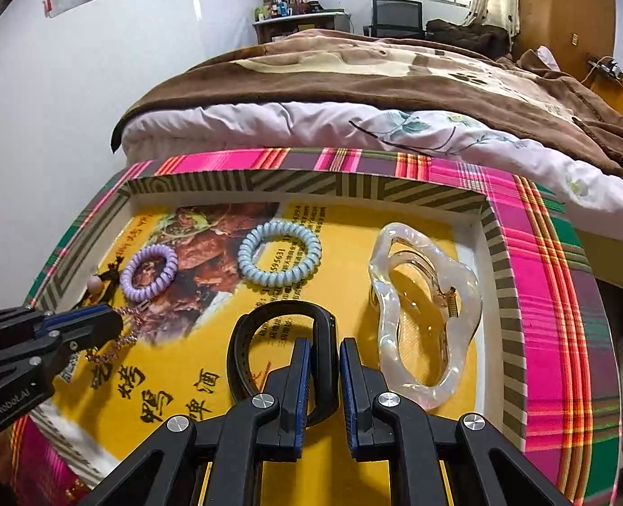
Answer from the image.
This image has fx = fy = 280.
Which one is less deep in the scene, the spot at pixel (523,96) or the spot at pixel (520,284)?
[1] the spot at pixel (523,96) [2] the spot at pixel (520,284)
[2]
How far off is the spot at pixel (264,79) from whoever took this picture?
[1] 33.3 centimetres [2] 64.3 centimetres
[2]
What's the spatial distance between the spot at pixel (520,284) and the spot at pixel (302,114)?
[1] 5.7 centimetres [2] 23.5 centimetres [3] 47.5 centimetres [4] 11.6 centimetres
[3]
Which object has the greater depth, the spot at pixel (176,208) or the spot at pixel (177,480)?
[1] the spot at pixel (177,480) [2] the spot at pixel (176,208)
[2]
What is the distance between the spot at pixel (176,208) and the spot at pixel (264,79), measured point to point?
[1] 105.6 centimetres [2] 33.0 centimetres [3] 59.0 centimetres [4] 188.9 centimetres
[3]
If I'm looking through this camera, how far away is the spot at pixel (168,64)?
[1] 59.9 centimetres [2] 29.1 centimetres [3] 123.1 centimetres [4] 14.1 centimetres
[3]
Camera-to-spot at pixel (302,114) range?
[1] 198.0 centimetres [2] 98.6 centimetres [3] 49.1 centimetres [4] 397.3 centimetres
[3]
